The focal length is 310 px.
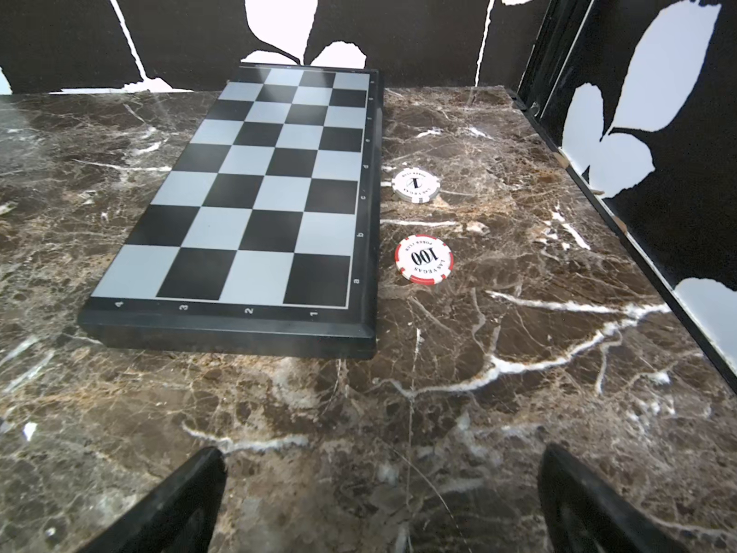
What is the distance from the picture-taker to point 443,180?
262 mm

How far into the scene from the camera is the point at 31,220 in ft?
0.727

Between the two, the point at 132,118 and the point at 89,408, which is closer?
the point at 89,408

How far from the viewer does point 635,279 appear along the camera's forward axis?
20.9cm

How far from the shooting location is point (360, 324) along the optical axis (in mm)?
149

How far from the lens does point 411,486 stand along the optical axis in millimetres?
137

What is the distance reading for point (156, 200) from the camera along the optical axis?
0.196 m

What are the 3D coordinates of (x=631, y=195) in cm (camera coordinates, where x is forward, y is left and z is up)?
(28.9, -24.9, 7.2)

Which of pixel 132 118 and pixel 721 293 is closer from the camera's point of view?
pixel 721 293

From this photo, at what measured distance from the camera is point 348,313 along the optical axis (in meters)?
0.153

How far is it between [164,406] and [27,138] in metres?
0.286

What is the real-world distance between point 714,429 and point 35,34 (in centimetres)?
62.2

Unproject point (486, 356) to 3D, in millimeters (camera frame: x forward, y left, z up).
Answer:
(173, -67, -42)

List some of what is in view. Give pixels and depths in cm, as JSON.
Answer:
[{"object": "chequered board", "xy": [248, 191], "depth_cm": 20.2}, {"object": "white chip", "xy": [416, 185], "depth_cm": 25.5}, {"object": "red-rimmed chip", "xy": [423, 259], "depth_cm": 21.1}]

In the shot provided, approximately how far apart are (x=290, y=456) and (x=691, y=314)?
31.0cm

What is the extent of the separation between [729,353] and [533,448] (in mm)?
193

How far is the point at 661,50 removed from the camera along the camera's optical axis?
25.9 centimetres
